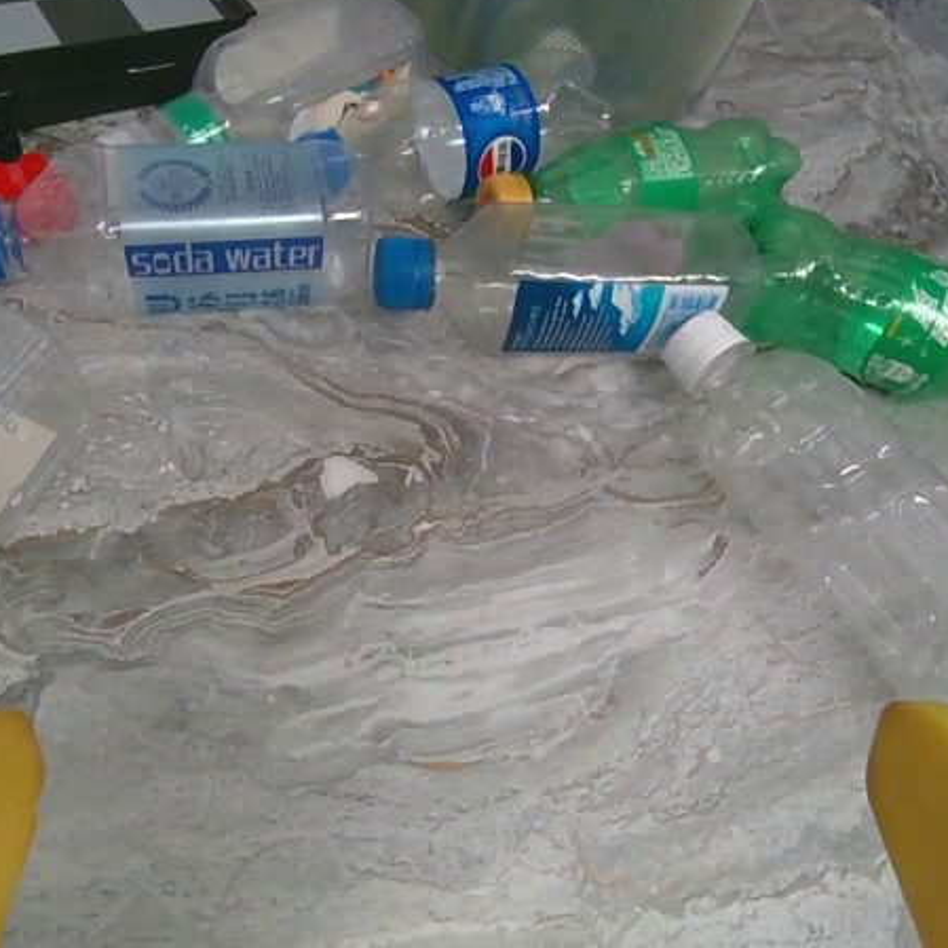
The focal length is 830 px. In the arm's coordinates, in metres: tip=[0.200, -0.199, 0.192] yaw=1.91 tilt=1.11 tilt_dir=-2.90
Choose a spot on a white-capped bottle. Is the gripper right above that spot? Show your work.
White-capped bottle: pixel (862, 514)
Spot straight below the gripper: (336, 945)
Offset right in the image ≈ 0.169 m
Offset up in the image ≈ 0.126 m
Image right, in the arm's axes = (cos(yaw), sin(yaw)) = (cos(1.91), sin(1.91)) = (-0.333, 0.943)
Image up, in the arm's axes = (-sin(yaw), cos(yaw)) = (-0.943, -0.333)
Move = offset right × image right + offset up × image up = 0.169 × (-0.333, 0.943) + 0.126 × (-0.943, -0.333) = (-0.175, 0.117) m
Target = tip + move = (0.200, -0.199) + (-0.175, 0.117) = (0.025, -0.082) m
Distance to move = √((-0.175)² + 0.117²) = 0.211 m
Lined up (within 0.02 m)? 0.211 ≥ 0.02, so no
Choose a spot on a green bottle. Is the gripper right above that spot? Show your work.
Green bottle: pixel (851, 305)
Spot straight below the gripper: (336, 945)
Offset right in the image ≈ 0.200 m
Offset up in the image ≈ 0.235 m
Image right, in the arm's axes = (cos(yaw), sin(yaw)) = (cos(1.91), sin(1.91)) = (-0.333, 0.943)
Image up, in the arm's axes = (-sin(yaw), cos(yaw)) = (-0.943, -0.333)
Move = offset right × image right + offset up × image up = 0.200 × (-0.333, 0.943) + 0.235 × (-0.943, -0.333) = (-0.288, 0.110) m
Target = tip + move = (0.200, -0.199) + (-0.288, 0.110) = (-0.088, -0.089) m
Distance to move = √((-0.288)² + 0.110²) = 0.308 m
Lined up (within 0.02 m)? 0.308 ≥ 0.02, so no
